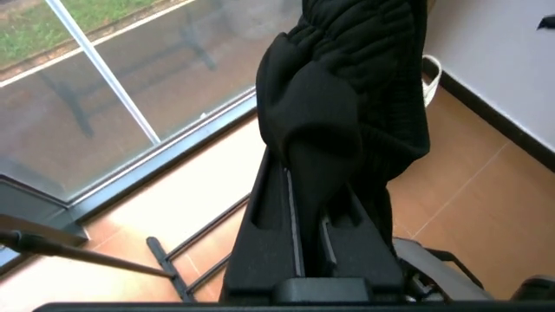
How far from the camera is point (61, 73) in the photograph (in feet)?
2.509

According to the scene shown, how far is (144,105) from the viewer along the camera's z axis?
1.073 meters

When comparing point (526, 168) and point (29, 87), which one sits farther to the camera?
point (526, 168)

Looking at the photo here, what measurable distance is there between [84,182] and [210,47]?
2.555 ft

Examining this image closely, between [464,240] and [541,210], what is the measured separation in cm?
43.0

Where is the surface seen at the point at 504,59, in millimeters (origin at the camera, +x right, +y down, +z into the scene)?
(1038, -440, 1268)

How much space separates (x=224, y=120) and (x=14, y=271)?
3.626 ft

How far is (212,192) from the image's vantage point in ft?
4.367

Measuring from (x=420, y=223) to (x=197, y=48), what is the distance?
1.177m

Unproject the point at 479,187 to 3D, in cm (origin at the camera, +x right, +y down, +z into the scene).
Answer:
(96.5, 15.0, 132.6)

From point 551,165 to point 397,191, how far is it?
78.8 cm

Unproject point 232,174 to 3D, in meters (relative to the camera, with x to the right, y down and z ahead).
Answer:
(-0.209, 0.090, 1.374)

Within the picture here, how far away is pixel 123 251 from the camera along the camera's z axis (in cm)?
120.8

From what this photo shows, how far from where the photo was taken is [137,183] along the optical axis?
51.65 inches

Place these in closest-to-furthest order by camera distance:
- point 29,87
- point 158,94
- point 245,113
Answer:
point 29,87 → point 158,94 → point 245,113

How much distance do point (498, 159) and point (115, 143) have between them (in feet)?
5.857

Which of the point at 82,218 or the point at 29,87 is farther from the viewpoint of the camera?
the point at 82,218

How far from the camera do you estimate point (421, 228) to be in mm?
1231

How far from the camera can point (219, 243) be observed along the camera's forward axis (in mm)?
1232

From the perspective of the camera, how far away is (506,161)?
1.393m

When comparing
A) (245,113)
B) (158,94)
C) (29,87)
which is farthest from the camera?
(245,113)

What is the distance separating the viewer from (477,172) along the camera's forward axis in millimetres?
1364
